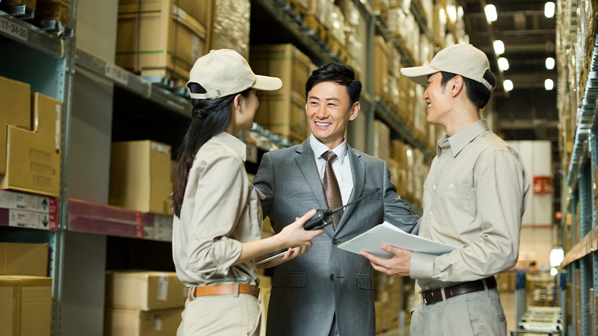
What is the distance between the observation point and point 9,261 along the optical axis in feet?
9.68

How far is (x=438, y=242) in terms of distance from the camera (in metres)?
2.14

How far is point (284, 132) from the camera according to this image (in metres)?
5.54

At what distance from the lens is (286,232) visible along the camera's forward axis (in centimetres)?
203

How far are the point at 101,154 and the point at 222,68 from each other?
174 cm

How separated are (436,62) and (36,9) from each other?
6.60 ft

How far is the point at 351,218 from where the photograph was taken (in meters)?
2.81

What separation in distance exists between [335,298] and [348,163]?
0.67 meters

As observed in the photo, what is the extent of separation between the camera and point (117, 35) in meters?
4.09

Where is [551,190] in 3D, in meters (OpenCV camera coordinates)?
(11.07, 0.99, 27.41)

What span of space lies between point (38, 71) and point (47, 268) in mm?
1008

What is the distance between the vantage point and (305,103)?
5961 mm

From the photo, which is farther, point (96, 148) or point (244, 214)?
point (96, 148)

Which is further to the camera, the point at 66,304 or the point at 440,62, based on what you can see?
the point at 66,304

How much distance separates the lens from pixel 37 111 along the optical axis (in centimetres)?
300

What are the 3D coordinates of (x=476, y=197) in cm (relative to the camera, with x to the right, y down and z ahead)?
(63, 11, 221)

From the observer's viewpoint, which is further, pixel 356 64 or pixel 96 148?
pixel 356 64

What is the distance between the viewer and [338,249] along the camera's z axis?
278cm

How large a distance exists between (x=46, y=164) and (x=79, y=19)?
2.91 feet

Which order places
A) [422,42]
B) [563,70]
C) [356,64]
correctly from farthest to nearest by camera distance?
[422,42] > [563,70] > [356,64]

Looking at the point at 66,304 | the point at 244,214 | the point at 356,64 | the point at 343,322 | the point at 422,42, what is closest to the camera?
the point at 244,214

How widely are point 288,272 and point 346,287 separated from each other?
10.4 inches

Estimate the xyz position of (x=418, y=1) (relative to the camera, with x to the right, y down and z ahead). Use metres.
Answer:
(2.01, -2.80, 10.50)
